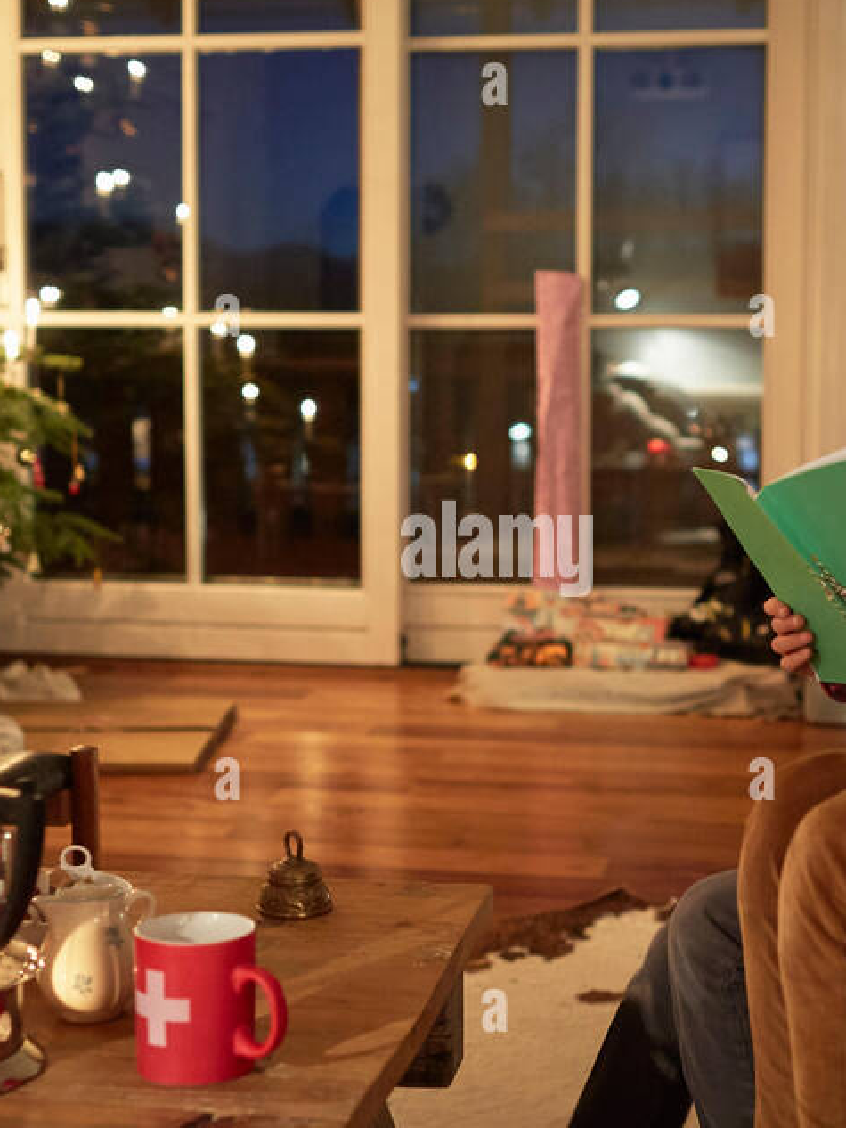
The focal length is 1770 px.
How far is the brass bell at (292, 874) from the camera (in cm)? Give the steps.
Edge pixels: (293, 829), (293, 921)
Real size ~ 6.9 cm
Size in pixels = 921 - 829 = 92 px
Depth = focal length * real size / size in pixels = 1770 * 6.9 / 92 = 132.8 cm
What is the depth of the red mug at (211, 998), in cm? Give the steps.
Edge pixels: (210, 911), (210, 1085)
Real size ~ 9.8 cm
Size in pixels = 1085 - 911 = 174 px
Depth = focal length * real size / size in pixels = 1770 * 9.8 / 174 = 99.7 cm
